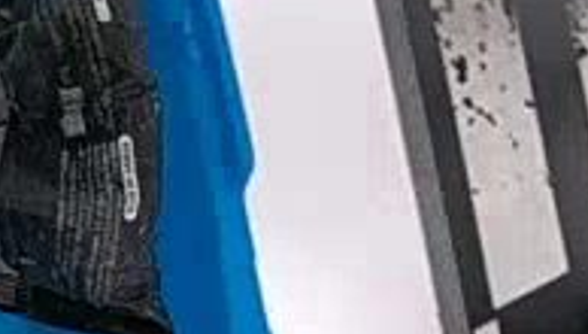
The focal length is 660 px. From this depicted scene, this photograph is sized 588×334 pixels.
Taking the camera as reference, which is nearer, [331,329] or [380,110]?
[331,329]

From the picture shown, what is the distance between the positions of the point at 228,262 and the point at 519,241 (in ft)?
6.000

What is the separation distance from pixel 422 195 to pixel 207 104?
1486 mm

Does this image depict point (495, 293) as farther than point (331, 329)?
Yes

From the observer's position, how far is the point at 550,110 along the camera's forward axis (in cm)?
212.5

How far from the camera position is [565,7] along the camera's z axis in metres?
2.280

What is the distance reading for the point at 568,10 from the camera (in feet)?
7.504

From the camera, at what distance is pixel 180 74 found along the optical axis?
0.216 metres

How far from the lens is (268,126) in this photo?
0.330m

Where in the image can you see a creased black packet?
(68, 186)

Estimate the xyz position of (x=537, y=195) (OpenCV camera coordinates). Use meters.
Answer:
(0.687, 0.086, 2.018)

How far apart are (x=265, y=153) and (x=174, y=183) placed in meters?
0.107

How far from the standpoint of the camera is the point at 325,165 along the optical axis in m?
0.353

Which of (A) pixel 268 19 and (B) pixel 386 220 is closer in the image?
(A) pixel 268 19

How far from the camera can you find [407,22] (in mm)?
1712

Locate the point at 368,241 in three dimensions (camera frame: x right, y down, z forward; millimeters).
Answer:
(39, 41, 367)

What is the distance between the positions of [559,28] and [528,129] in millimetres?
408

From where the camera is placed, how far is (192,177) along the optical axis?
0.219 metres
